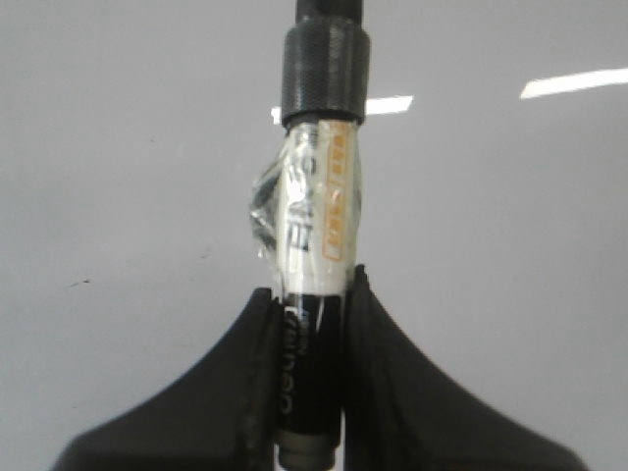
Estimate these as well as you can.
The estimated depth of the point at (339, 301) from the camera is 11 cm.
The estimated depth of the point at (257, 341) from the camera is 9 cm.
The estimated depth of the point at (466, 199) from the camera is 27 cm.
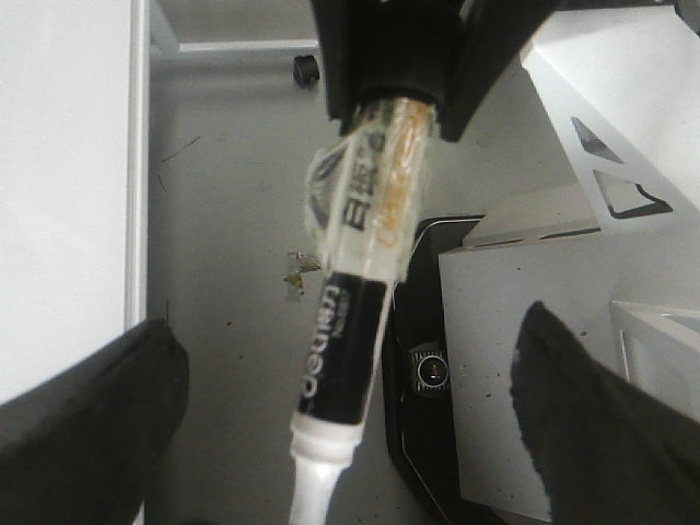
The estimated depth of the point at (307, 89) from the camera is 113 cm.
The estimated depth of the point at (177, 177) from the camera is 108 cm.
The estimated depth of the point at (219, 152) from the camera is 109 cm.
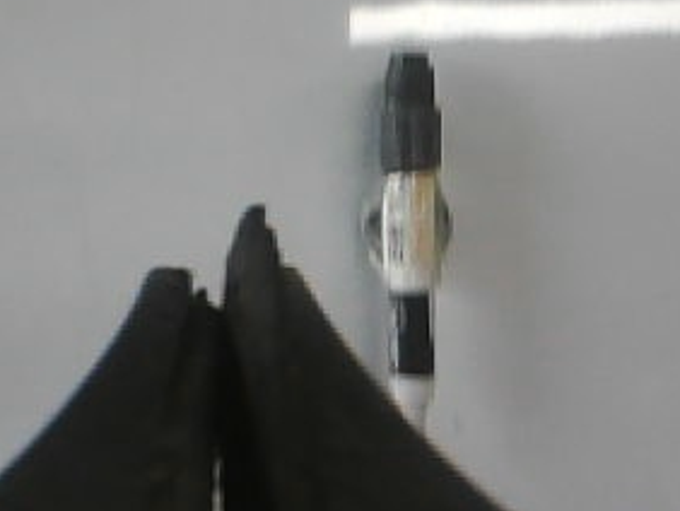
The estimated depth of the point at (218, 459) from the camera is 11 cm.
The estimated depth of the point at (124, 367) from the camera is 10 cm.
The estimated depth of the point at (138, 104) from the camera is 40 cm.
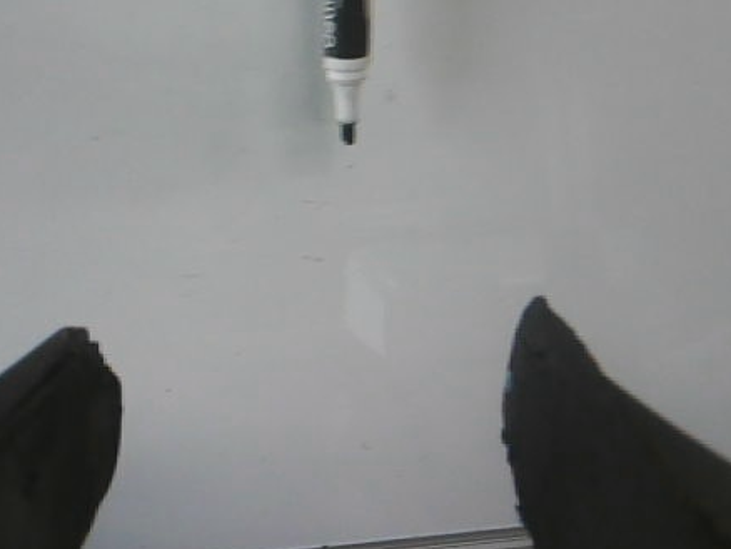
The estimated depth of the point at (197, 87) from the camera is 28 cm.
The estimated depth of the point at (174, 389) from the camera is 35 cm.
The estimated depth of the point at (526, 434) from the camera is 11 cm.
